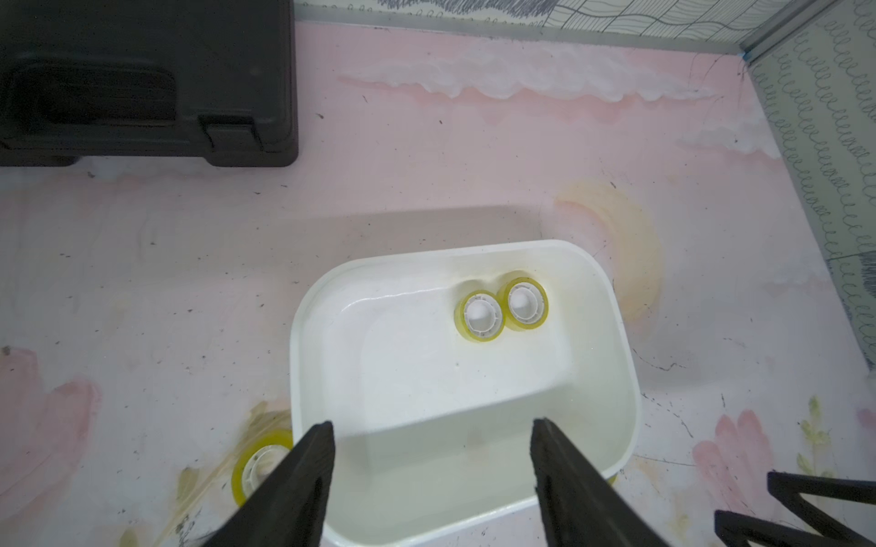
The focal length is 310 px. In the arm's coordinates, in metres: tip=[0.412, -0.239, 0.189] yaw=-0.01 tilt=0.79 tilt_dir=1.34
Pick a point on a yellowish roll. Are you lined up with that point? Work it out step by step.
Yellowish roll: at (521, 295)
Spot straight below the gripper: (389, 394)
Error right in the image ≈ 0.123 m
Error up in the image ≈ 0.081 m
Image right, in the arm's axes = (cos(yaw), sin(yaw)) = (cos(-0.01), sin(-0.01)) = (1.000, -0.010)
Image up, in the arm's axes = (-sin(yaw), cos(yaw)) = (0.010, 1.000)
Move = error right × image right + error up × image up = 0.123 × (1.000, -0.010) + 0.081 × (0.010, 1.000) = (0.124, 0.080) m
Goal = tip + move = (0.412, -0.239) + (0.124, 0.080) = (0.536, -0.159) m
Length of the move = √(0.124² + 0.080²) = 0.148 m
Lined up (within 0.02 m)? 0.148 ≥ 0.02, so no
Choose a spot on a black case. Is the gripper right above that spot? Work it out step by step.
Black case: at (126, 76)
Spot straight below the gripper: (389, 394)
Error right in the image ≈ -0.193 m
Error up in the image ≈ 0.202 m
Image right, in the arm's axes = (cos(yaw), sin(yaw)) = (cos(-0.01), sin(-0.01)) = (1.000, -0.010)
Image up, in the arm's axes = (-sin(yaw), cos(yaw)) = (0.010, 1.000)
Move = error right × image right + error up × image up = -0.193 × (1.000, -0.010) + 0.202 × (0.010, 1.000) = (-0.191, 0.204) m
Goal = tip + move = (0.412, -0.239) + (-0.191, 0.204) = (0.221, -0.035) m
Length of the move = √((-0.191)² + 0.204²) = 0.279 m
Lined up (within 0.02 m)? 0.279 ≥ 0.02, so no
